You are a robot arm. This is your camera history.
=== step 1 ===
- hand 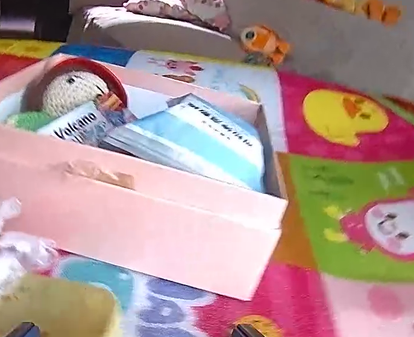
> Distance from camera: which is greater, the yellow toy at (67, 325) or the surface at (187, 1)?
surface at (187, 1)
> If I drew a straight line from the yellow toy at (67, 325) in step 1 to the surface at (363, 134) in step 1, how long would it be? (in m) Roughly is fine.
0.46
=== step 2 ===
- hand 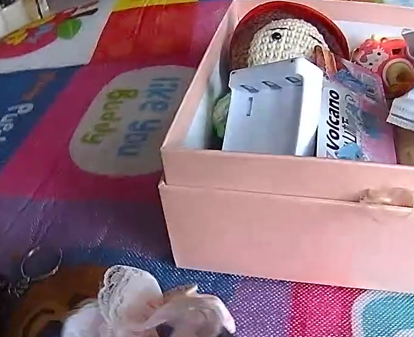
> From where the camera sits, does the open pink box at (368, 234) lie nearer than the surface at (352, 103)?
Yes
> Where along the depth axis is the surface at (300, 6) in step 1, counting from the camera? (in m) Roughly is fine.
1.59
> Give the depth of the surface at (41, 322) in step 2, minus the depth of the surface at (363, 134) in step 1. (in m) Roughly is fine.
-0.34
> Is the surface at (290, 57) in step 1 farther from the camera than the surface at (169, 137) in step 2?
Yes
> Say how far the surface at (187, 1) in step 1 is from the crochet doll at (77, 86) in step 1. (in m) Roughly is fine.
1.75
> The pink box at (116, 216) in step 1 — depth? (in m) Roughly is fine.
0.23
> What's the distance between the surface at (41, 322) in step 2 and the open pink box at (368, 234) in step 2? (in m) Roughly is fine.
0.15
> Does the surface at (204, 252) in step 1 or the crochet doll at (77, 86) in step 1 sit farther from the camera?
crochet doll at (77, 86) in step 1
